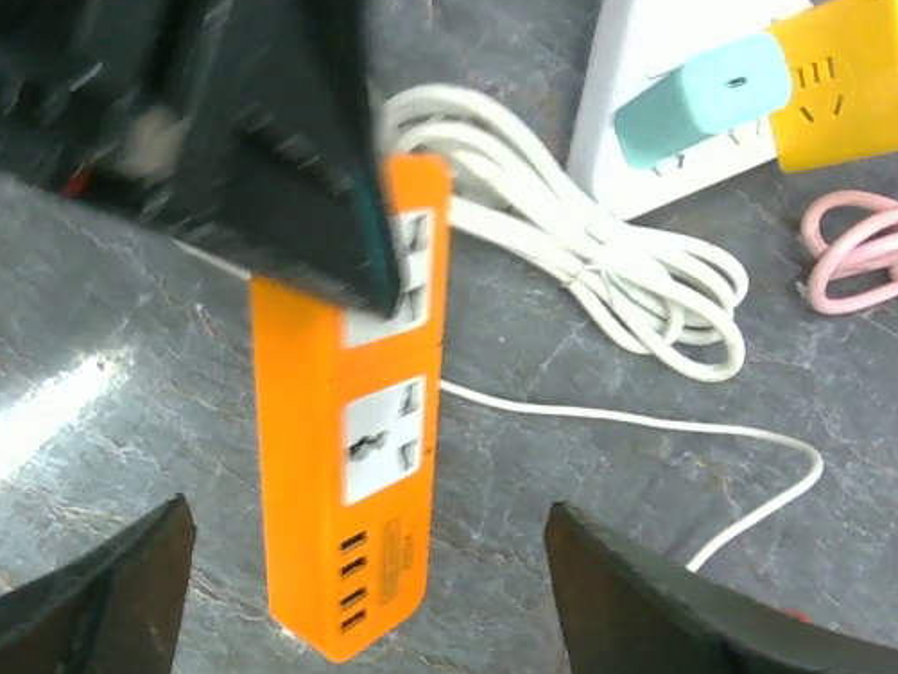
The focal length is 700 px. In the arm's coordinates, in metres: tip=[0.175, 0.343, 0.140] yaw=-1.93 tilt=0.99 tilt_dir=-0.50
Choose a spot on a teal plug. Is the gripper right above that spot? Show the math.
Teal plug: at (699, 90)
Going straight down, the gripper lands at: (332, 515)
Gap right in the picture ≈ 0.124 m
Gap up in the picture ≈ 0.142 m
Picture right, in the arm's axes = (cos(yaw), sin(yaw)) = (cos(-1.93), sin(-1.93)) = (-0.352, -0.936)
Picture up, in the arm's axes = (-sin(yaw), cos(yaw)) = (0.936, -0.352)
Move = gap right × picture right + gap up × picture up = 0.124 × (-0.352, -0.936) + 0.142 × (0.936, -0.352) = (0.089, -0.166) m
Goal = tip + move = (0.175, 0.343) + (0.089, -0.166) = (0.264, 0.177) m
Distance to move = √(0.089² + (-0.166)²) = 0.188 m
Lined up (within 0.02 m)? 0.188 ≥ 0.02, so no
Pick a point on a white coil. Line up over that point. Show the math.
White coil: at (599, 242)
Going straight down, the gripper lands at: (332, 515)
Gap right in the picture ≈ 0.115 m
Gap up in the picture ≈ 0.106 m
Picture right, in the arm's axes = (cos(yaw), sin(yaw)) = (cos(-1.93), sin(-1.93)) = (-0.352, -0.936)
Picture up, in the arm's axes = (-sin(yaw), cos(yaw)) = (0.936, -0.352)
Move = gap right × picture right + gap up × picture up = 0.115 × (-0.352, -0.936) + 0.106 × (0.936, -0.352) = (0.059, -0.145) m
Goal = tip + move = (0.175, 0.343) + (0.059, -0.145) = (0.234, 0.198) m
Distance to move = √(0.059² + (-0.145)²) = 0.157 m
Lined up to begin with (within 0.02 m)? 0.157 ≥ 0.02, so no
